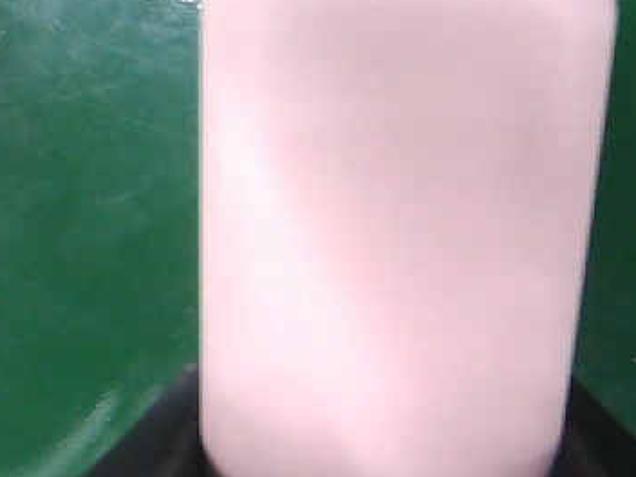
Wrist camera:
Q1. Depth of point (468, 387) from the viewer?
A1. 97 mm

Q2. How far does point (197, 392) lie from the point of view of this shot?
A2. 112 mm

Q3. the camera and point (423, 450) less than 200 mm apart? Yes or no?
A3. Yes

